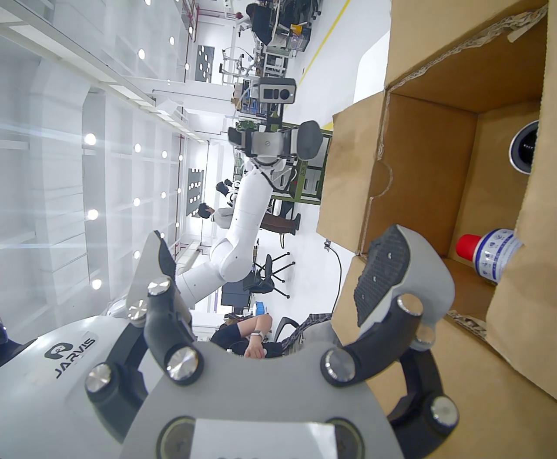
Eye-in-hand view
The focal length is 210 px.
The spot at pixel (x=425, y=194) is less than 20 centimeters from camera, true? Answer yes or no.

no

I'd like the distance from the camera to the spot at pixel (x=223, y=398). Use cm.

That's 5.0 centimeters.

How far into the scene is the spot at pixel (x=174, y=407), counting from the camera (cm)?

The spot at pixel (x=174, y=407) sits about 4.8 centimeters away.

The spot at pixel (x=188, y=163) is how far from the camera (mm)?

It's 6341 millimeters away.

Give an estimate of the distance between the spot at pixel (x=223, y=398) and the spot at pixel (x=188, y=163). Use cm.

approx 706.6 centimeters

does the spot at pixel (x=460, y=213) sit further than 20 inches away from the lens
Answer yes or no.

no

